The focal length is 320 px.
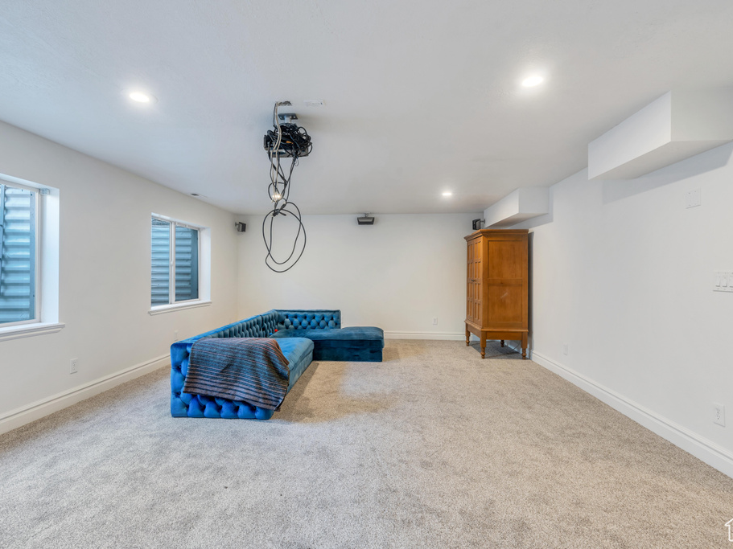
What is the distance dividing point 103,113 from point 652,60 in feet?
10.9

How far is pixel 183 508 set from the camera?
1.57 m

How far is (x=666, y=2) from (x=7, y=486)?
12.9 ft

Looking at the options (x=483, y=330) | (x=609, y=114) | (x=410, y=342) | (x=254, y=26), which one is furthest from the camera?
(x=410, y=342)

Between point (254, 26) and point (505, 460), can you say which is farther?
point (505, 460)

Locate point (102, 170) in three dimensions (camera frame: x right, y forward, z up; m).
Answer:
(-2.64, 3.08, 1.05)

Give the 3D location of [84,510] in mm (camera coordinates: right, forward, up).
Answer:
(-1399, 1520, -1167)

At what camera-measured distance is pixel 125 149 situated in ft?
9.09

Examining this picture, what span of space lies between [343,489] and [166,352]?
134 inches

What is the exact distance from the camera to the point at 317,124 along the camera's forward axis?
2376 mm

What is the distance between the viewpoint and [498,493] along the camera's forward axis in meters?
1.79

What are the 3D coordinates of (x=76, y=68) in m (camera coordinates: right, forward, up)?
(-1.56, 1.65, 1.11)

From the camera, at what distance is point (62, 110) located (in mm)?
2083

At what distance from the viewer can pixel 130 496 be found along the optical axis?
5.37 ft

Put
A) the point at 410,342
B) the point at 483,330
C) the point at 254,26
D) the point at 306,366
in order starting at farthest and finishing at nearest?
the point at 410,342 → the point at 483,330 → the point at 306,366 → the point at 254,26

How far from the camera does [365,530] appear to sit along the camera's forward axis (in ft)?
4.88

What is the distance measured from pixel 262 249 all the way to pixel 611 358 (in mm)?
5289

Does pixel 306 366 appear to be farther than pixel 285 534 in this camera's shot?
Yes

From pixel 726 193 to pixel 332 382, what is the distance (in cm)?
337

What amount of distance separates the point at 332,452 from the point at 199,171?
10.1ft

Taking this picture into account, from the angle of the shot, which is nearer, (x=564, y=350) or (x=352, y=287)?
(x=564, y=350)

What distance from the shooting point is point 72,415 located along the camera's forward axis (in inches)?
100

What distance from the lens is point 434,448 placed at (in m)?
2.23
